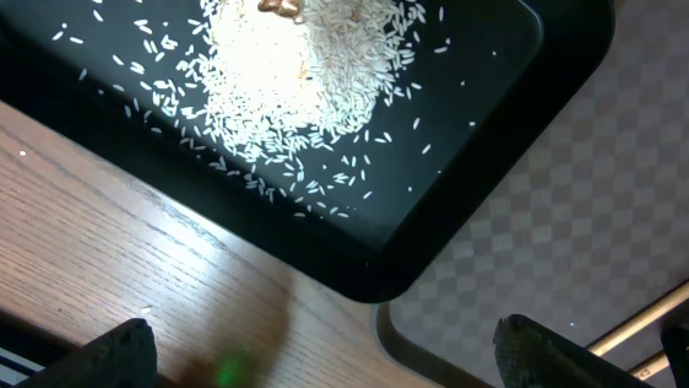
Please tell me the depth of the black tray at (538,20) as seen from the camera. Use inches. Number only.
8.0
Distance and direction, both horizontal and vertical, from the gripper's aim to the black tray at (538,20), in inches? Number only. Count right and up as positive.
(4.4, 2.5)
